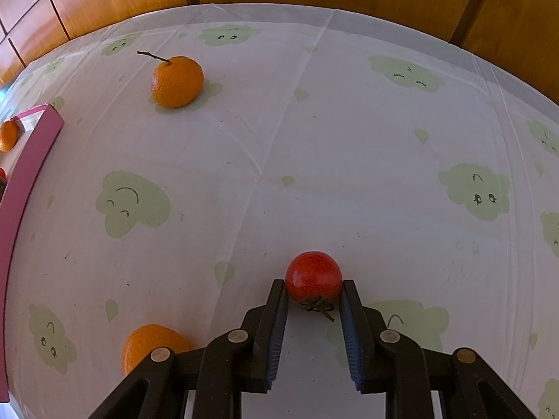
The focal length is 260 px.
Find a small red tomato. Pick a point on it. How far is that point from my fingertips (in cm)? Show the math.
Where the fingertips would meet: at (315, 289), depth ≈ 12.9 cm
Small red tomato: at (313, 275), depth ≈ 10.9 cm
Forward = object depth - fingertip depth = 10.9 - 12.9 = -2.0 cm
Right of the fingertips ≈ -0.1 cm
Down from the fingertips ≈ -1.2 cm
Distance = √(forward² + right² + down²) = √((-2.0)² + (-0.1)² + (-1.2)²) = 2.3 cm
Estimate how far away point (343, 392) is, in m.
0.11
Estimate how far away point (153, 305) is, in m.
0.12
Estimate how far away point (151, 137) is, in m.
0.15
